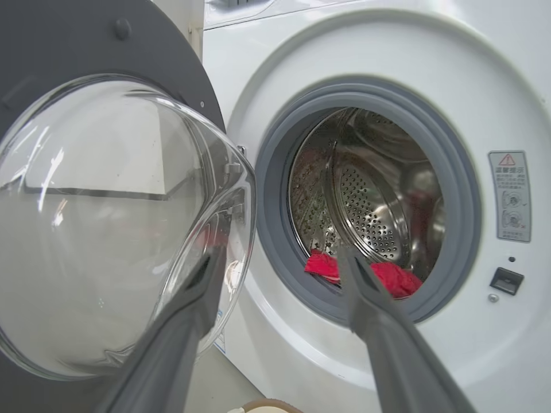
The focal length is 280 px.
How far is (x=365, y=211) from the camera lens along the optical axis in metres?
0.78

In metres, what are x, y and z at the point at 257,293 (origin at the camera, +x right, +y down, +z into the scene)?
(-0.036, 0.174, 0.550)

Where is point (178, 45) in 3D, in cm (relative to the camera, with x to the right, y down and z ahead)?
(-10.7, -17.8, 32.3)

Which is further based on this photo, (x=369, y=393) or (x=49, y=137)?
(x=369, y=393)

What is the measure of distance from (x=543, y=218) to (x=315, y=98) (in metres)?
0.28

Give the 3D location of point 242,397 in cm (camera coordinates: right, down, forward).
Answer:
(-7.7, 43.9, 61.2)

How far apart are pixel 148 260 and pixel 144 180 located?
0.07 metres

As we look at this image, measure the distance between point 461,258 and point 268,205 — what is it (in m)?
0.31

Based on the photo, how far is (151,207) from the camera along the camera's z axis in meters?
0.26

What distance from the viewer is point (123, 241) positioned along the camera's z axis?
0.24 meters

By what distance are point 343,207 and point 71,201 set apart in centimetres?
72.1

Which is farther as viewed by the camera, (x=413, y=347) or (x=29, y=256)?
(x=29, y=256)

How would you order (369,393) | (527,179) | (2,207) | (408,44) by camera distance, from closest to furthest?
(2,207) → (527,179) → (408,44) → (369,393)

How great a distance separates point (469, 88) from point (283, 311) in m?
0.43

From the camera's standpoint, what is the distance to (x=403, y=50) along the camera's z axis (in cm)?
30.4

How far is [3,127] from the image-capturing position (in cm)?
17.5

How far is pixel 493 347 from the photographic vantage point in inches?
11.10

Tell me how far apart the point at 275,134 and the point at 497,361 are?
397 millimetres

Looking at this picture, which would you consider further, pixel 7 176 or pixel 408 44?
pixel 408 44

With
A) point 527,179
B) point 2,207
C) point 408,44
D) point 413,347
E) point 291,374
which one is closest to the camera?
point 413,347

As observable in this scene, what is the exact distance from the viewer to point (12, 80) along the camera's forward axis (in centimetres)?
17.7

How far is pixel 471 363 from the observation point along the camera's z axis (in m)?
0.30

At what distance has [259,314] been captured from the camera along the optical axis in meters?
0.54
